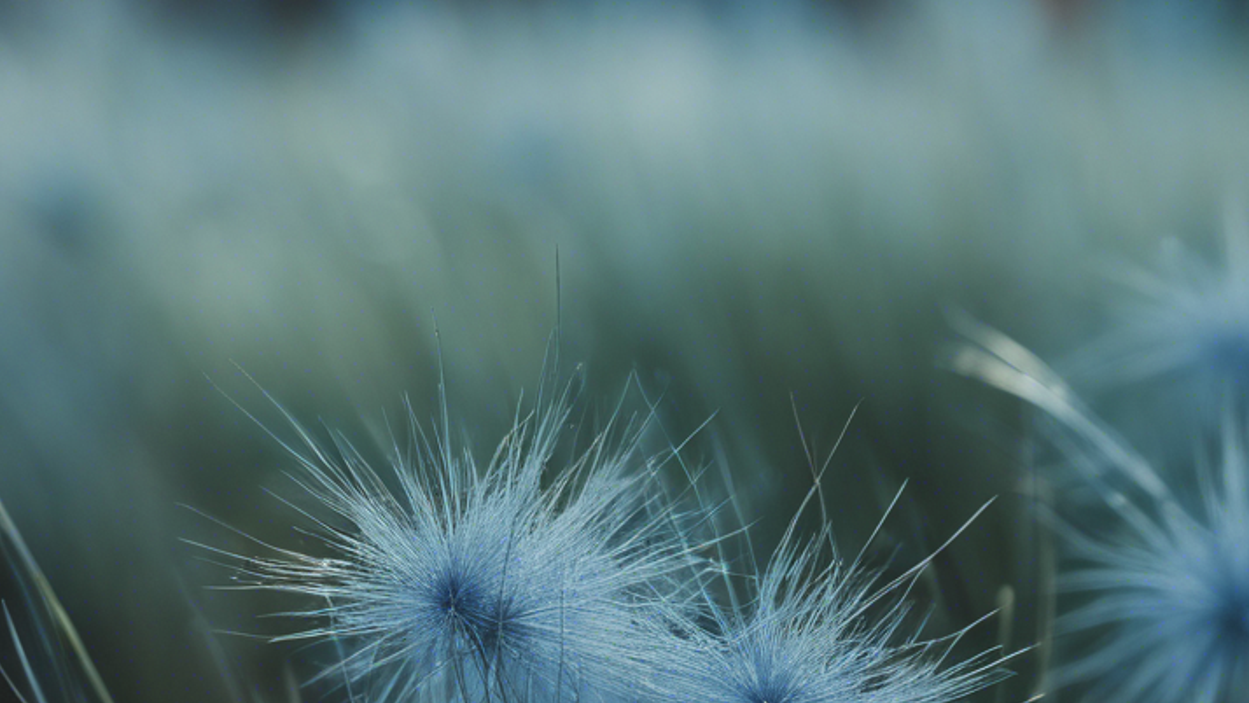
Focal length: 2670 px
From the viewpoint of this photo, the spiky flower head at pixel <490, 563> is 41.4 cm away.
